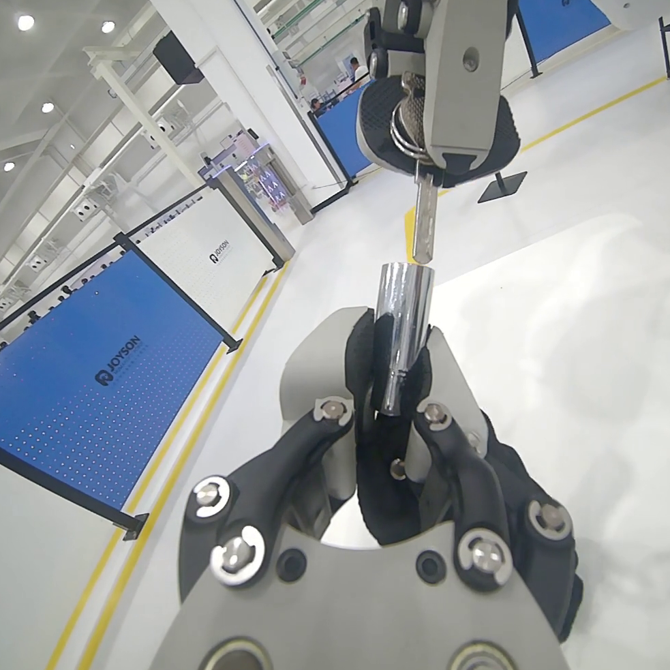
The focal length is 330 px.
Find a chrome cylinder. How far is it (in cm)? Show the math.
Position in the image: (405, 284)
Edge pixels: (390, 415), (408, 264)
Apparent span = √((408 − 390)² + (415 − 264)²) = 152 px
Physical span ≈ 5.0 cm
Depth = focal length × physical span / apparent span = 330 × 5.0 / 152 = 10.9 cm
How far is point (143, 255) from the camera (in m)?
2.346
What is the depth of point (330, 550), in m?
0.062
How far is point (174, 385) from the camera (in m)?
2.254
